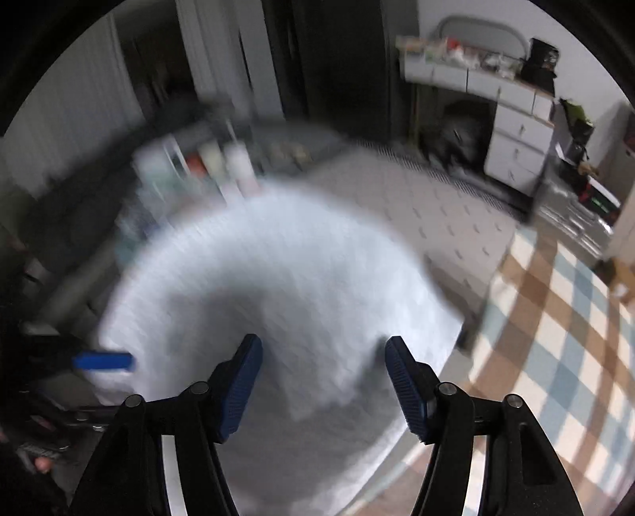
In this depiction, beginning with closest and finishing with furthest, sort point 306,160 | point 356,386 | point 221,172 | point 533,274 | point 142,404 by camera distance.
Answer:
1. point 142,404
2. point 356,386
3. point 533,274
4. point 221,172
5. point 306,160

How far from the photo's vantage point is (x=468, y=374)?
0.237 meters

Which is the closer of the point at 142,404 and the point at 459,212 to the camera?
the point at 142,404

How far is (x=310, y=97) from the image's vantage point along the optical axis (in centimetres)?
152.4

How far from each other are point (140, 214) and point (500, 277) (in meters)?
0.964

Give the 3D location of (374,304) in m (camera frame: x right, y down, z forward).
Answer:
(0.029, 0.018, 0.148)

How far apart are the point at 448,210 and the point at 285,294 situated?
3.699 feet

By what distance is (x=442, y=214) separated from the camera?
3.365ft

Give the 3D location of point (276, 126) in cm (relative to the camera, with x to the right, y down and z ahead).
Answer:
(-48.1, -142.0, 198.2)

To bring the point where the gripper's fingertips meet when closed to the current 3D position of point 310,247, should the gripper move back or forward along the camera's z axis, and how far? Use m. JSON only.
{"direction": "forward", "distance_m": 0.044}

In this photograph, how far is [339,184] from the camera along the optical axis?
4.066 ft

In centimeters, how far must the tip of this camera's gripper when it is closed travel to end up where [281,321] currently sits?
3.5

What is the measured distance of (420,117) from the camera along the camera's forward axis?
1.216 meters

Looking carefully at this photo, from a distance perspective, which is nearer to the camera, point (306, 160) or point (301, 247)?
point (301, 247)

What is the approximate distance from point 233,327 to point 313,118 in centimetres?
200.7

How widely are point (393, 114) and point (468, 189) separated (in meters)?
0.641

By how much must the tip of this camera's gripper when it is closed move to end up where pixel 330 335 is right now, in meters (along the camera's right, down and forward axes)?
(0.001, -0.001, 0.012)

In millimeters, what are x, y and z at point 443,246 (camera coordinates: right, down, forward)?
(471, -116, 905)

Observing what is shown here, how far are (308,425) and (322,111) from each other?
197.0 centimetres

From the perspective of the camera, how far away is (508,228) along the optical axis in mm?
948

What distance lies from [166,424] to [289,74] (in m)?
2.203

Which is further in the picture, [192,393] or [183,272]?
[183,272]

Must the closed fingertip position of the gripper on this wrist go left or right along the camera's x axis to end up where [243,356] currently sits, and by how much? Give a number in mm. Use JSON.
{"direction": "left", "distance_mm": 39}

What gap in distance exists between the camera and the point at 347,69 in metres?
1.134

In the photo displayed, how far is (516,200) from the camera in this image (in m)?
0.987

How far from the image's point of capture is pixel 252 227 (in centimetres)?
18.9

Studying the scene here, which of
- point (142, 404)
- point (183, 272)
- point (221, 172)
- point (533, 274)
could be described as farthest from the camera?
point (221, 172)
